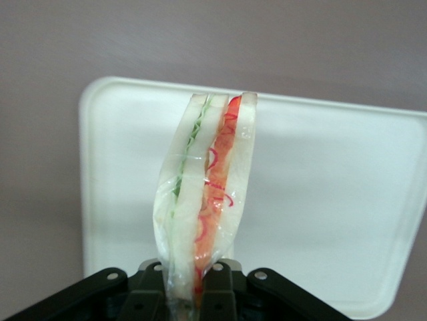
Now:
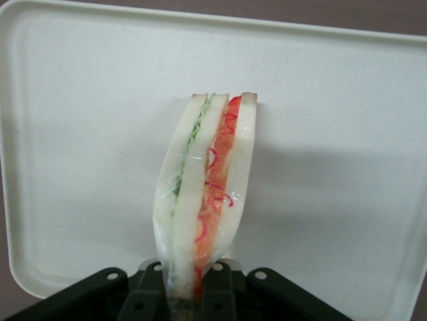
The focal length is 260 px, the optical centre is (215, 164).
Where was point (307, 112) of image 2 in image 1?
[327, 159]
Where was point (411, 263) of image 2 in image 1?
[394, 260]
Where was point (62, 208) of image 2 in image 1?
[133, 238]
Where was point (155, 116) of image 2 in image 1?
hidden
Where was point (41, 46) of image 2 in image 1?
[122, 112]
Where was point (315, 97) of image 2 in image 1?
[334, 149]
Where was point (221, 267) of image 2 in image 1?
on the gripper
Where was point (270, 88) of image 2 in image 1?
[302, 143]
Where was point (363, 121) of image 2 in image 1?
[366, 165]
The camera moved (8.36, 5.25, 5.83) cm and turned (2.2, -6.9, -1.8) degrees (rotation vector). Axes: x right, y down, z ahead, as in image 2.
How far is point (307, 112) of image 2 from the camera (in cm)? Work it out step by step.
In image 1: (327, 159)
Lens distortion: small
Corrected for the turn = (327, 159) rotated by (-2.2, 6.9, 1.8) degrees = (366, 173)
Disparity in y = 173 - 112 = 61 px
Pixels from centre = 173 - 164 = 9 px
Depth = (focal length * move down - pixels from centre * move ahead) / disparity = (260 * 5.25 - 9 * 5.83) / 61 = (1365 - 52.47) / 61 = 1312.53 / 61 = 21.5 cm
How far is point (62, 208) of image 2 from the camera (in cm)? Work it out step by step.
In image 1: (133, 238)
Lens distortion: small
Corrected for the turn = (133, 238) rotated by (-2.2, 6.9, 1.8) degrees = (163, 244)
Disparity in x = 163 - 62 = 101 px
Pixels from centre = 163 - 215 = -52 px
Depth = (focal length * move right - pixels from centre * move ahead) / disparity = (260 * 8.36 - (-52) * 5.83) / 101 = (2173.6 - (-303.16)) / 101 = 2476.76 / 101 = 24.5 cm
